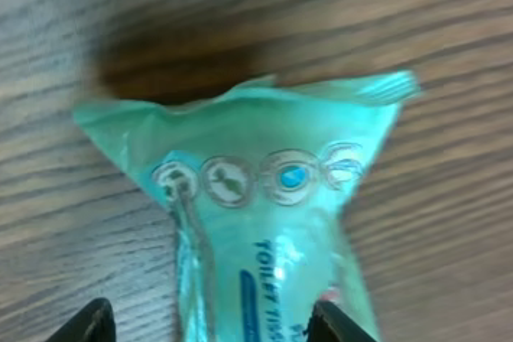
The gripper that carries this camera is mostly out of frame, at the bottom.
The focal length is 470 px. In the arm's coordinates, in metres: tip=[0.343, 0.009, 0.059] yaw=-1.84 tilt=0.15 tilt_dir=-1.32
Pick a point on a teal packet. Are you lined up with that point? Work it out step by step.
Teal packet: at (249, 158)
Spot straight below the gripper: (193, 254)
Error right in the picture ≈ 0.014 m
Error up in the picture ≈ 0.025 m
Picture right, in the arm's axes = (cos(yaw), sin(yaw)) = (cos(-1.84), sin(-1.84)) = (-0.266, -0.964)
Picture up, in the arm's axes = (-sin(yaw), cos(yaw)) = (0.964, -0.266)
Move = error right × picture right + error up × picture up = 0.014 × (-0.266, -0.964) + 0.025 × (0.964, -0.266) = (0.020, -0.020) m
Goal = tip + move = (0.343, 0.009) + (0.020, -0.020) = (0.363, -0.011) m
Distance to move = √(0.020² + (-0.020)²) = 0.028 m
Lined up (within 0.02 m)? 0.028 ≥ 0.02, so no
